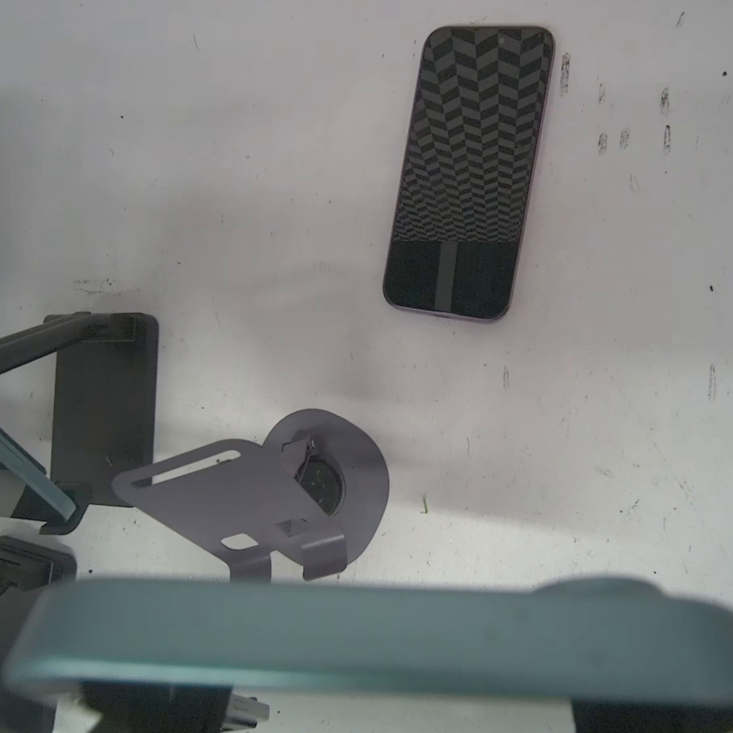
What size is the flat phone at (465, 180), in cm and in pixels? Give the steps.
Actual size ≈ 15.3 cm
Edges: (442, 315), (492, 25)
Size in pixels = √((492 - 442)² + (315 - 25)²) = 294 px
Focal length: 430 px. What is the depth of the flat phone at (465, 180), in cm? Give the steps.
Distance from the camera = focal length · actual size / size in pixels = 430 · 15.3 / 294 = 22.4 cm
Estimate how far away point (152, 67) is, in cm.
29.7
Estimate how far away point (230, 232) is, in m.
0.278
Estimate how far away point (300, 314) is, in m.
0.264
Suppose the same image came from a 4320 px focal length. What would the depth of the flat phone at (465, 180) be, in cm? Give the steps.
Distance from the camera = focal length · actual size / size in pixels = 4320 · 15.3 / 294 = 224.8 cm
